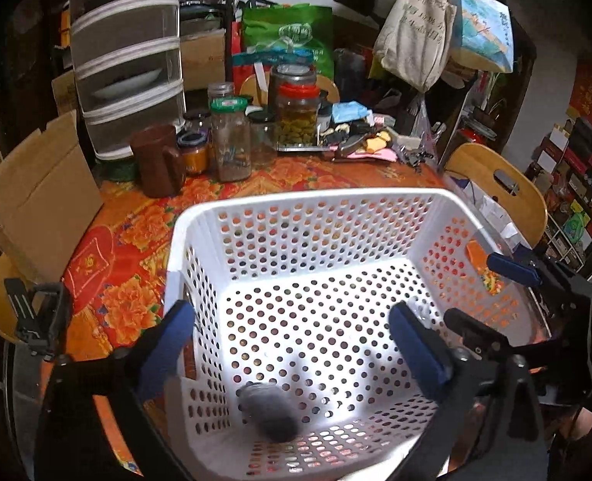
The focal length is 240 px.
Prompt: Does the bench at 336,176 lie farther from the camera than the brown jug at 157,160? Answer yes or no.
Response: yes

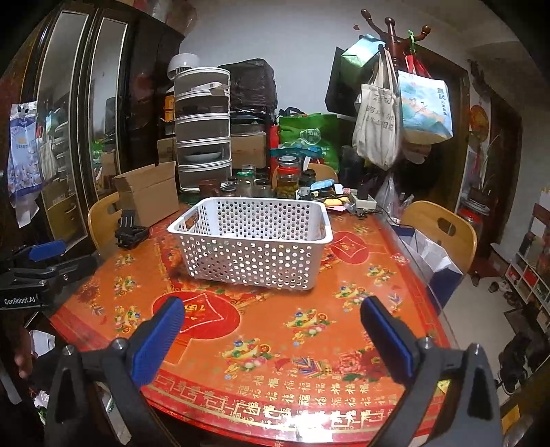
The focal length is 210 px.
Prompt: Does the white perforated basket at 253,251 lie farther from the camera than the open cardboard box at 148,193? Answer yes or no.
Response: no

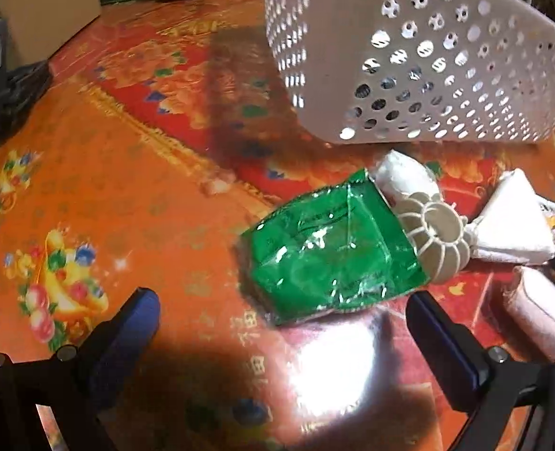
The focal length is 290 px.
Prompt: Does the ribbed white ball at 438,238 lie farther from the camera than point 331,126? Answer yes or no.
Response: no

